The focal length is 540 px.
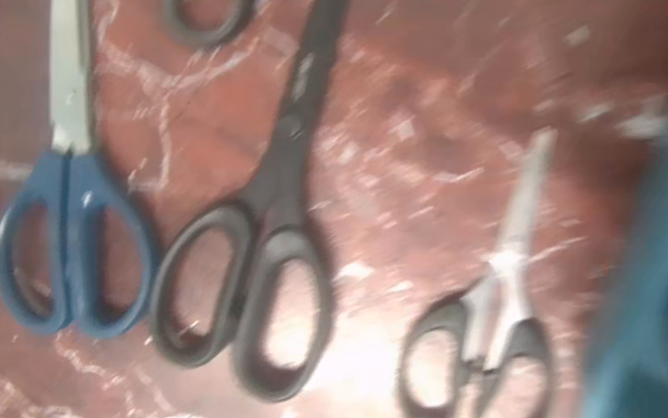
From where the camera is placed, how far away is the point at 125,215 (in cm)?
23.2

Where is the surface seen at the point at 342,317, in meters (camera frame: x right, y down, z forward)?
(0.005, 0.040, 0.220)

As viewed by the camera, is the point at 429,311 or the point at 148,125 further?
the point at 148,125

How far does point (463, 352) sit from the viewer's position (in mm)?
208

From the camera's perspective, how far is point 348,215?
0.214m

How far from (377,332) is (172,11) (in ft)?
0.454

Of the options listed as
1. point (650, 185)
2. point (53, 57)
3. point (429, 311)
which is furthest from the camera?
point (53, 57)

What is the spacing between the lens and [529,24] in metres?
0.186

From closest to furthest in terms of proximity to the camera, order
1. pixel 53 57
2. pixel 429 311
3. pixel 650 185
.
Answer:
1. pixel 650 185
2. pixel 429 311
3. pixel 53 57

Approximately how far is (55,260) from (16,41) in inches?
3.27

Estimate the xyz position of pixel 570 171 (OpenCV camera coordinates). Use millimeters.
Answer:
(87, -13, 189)

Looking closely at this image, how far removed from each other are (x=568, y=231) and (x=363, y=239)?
0.254 feet

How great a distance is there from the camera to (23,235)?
0.252 m

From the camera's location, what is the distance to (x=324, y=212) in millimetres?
216

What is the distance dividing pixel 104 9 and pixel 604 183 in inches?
7.92

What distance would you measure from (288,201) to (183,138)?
4.8cm

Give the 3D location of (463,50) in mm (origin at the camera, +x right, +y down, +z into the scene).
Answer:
(48, -54, 193)

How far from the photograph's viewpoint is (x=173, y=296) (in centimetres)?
23.8

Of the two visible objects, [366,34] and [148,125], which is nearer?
[366,34]

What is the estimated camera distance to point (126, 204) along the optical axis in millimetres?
232

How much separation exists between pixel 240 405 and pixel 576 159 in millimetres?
164

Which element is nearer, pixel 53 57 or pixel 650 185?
pixel 650 185

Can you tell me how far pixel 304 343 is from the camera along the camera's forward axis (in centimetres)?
22.6
